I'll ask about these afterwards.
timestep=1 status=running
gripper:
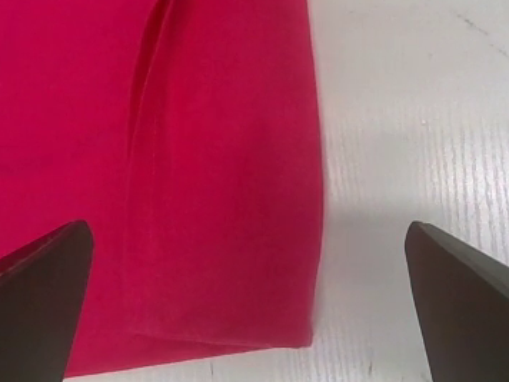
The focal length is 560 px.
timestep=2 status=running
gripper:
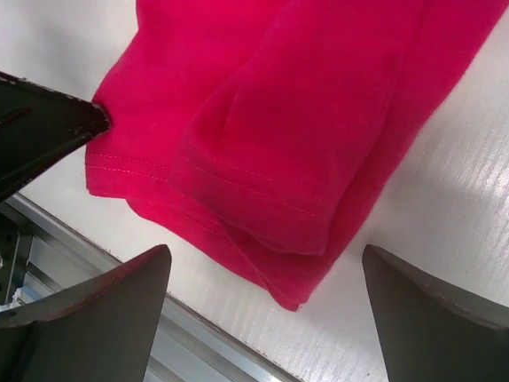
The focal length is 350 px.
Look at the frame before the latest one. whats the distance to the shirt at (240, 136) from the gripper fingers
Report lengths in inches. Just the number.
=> 5.7
